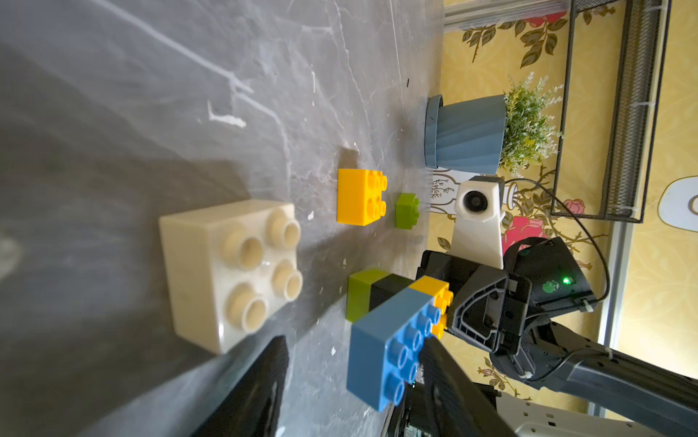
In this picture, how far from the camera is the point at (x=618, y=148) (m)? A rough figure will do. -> 0.47 m
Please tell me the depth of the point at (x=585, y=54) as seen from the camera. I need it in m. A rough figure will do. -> 0.55 m
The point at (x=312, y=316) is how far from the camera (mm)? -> 135 mm
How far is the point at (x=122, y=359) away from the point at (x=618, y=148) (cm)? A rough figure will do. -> 72 cm
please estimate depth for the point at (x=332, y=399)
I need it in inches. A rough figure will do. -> 7 in
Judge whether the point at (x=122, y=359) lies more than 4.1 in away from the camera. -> No
